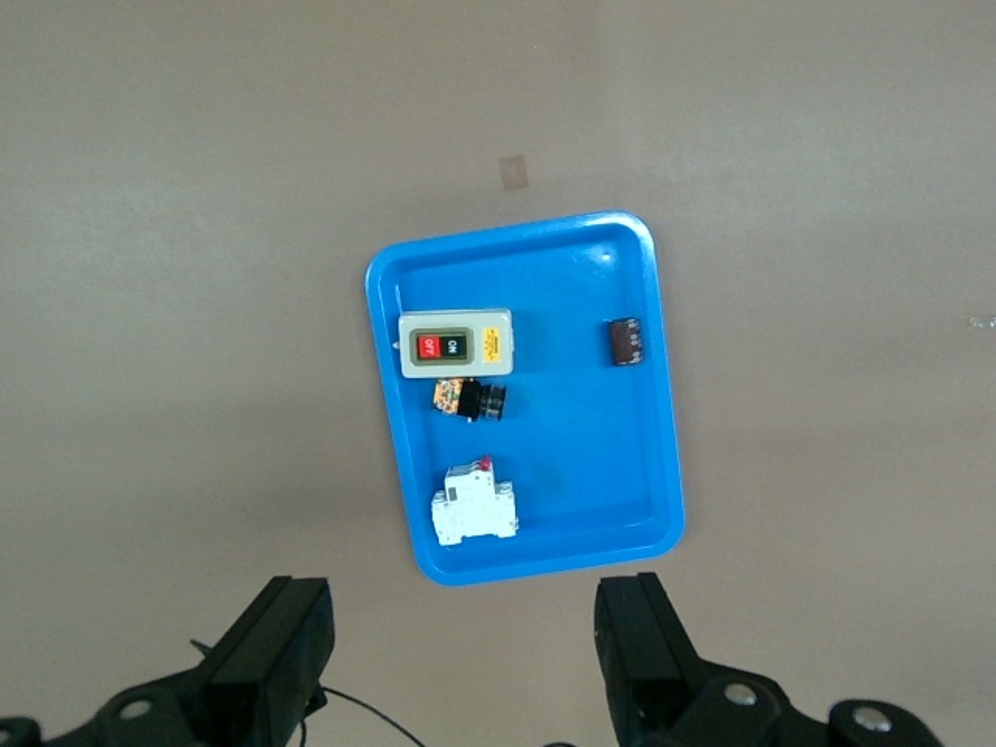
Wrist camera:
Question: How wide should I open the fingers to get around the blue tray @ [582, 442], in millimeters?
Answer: 263 millimeters

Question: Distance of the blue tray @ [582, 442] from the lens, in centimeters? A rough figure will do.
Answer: 60 centimeters

